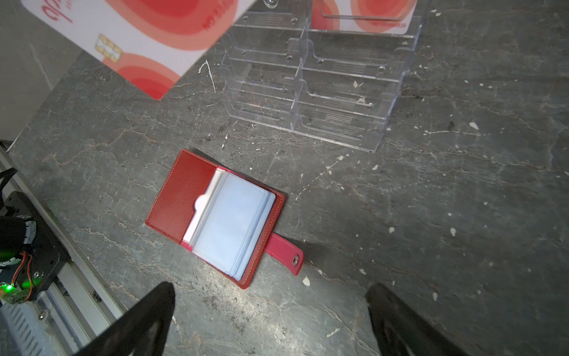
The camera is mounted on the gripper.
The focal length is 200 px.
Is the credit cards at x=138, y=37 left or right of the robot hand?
Left
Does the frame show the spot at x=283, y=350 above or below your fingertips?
Below
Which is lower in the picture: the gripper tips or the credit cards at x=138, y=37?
The gripper tips
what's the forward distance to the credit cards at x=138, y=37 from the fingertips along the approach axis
4.3 centimetres
